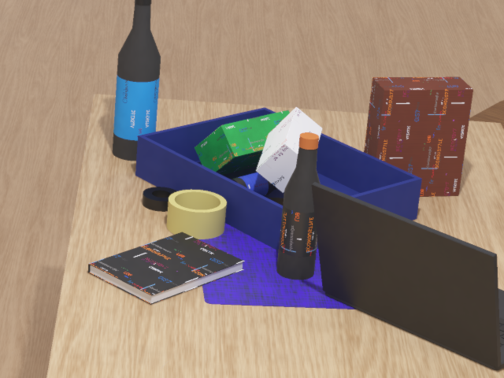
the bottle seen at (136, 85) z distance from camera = 3.20 metres
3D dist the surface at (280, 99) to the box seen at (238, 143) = 2.54 metres
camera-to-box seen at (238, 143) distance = 3.15 metres
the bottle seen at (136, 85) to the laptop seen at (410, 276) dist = 0.78 metres
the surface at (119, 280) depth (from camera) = 2.76 metres
